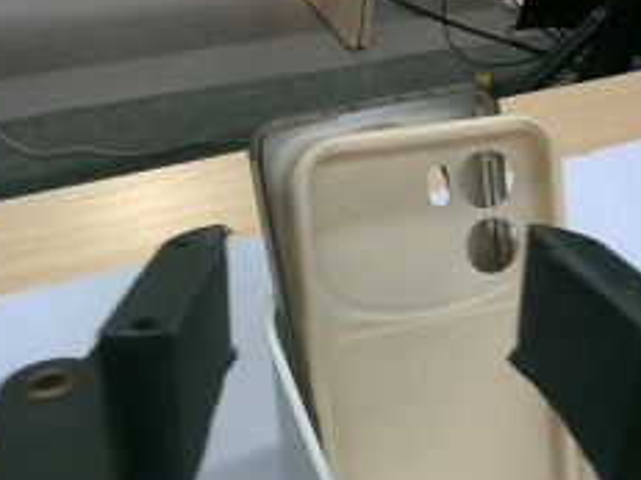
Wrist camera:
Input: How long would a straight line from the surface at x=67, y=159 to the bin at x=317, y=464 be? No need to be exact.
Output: 1.4 m
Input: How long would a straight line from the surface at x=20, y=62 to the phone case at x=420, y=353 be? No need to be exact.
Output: 1.8 m
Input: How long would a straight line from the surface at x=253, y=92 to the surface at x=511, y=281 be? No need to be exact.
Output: 1.5 m
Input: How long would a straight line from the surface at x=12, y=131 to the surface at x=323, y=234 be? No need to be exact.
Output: 1.5 m
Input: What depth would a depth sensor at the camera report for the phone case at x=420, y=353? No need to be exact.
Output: 0.2 m
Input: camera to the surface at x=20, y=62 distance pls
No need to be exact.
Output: 1.7 m
